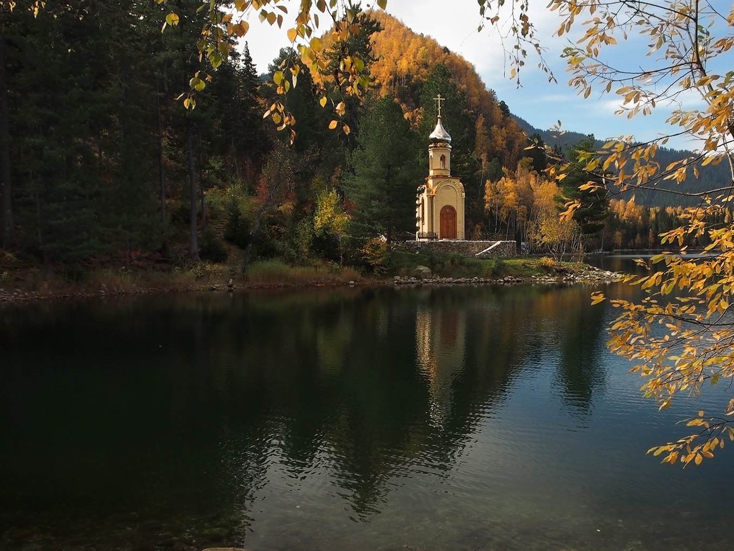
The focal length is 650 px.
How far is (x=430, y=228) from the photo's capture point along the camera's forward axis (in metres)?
57.9

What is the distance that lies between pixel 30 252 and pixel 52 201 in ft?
9.55

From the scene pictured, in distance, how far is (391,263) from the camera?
49.2m

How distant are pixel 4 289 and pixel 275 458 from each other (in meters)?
26.1

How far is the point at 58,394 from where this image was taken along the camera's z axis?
617 inches

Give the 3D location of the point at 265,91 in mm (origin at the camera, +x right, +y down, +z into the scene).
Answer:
(-1509, -2771, 10237)

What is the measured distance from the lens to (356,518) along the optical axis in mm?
8836

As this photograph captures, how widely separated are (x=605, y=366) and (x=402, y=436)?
27.5ft

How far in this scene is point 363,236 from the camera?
48045 mm

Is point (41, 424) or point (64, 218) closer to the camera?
point (41, 424)

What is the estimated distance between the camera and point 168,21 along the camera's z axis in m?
3.51

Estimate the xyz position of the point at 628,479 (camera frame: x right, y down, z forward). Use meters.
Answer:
(4.17, 3.26, 9.82)

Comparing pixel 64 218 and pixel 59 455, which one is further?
pixel 64 218

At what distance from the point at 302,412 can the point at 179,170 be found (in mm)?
34356

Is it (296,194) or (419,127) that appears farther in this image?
(419,127)

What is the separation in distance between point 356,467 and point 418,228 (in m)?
48.5

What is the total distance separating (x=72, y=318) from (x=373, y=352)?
537 inches

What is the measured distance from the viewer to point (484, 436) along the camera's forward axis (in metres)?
12.4

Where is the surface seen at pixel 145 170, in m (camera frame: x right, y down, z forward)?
(-12.60, -5.95, 39.22)

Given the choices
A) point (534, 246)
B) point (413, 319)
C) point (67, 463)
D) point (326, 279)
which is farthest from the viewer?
point (534, 246)

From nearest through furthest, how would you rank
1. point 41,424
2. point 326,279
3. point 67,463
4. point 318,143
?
point 67,463 → point 41,424 → point 326,279 → point 318,143

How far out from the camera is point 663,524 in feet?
26.9

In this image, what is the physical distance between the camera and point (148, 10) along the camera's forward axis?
37.9m
